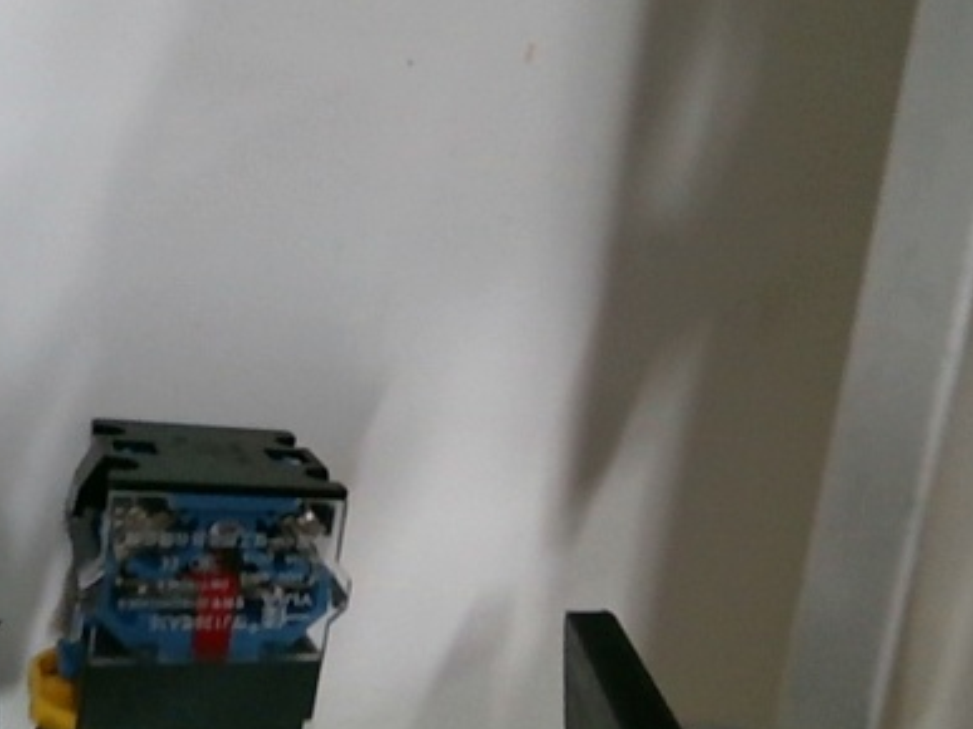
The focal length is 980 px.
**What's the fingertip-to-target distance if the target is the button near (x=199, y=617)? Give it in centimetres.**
I'd put it at 4.0 cm.

